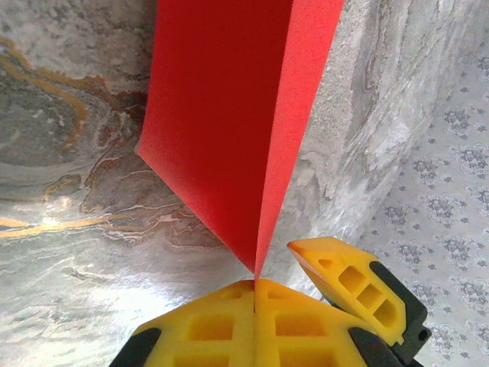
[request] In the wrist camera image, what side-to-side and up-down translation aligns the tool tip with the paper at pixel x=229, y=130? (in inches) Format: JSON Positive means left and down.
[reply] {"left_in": 0.2, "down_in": -2.2}
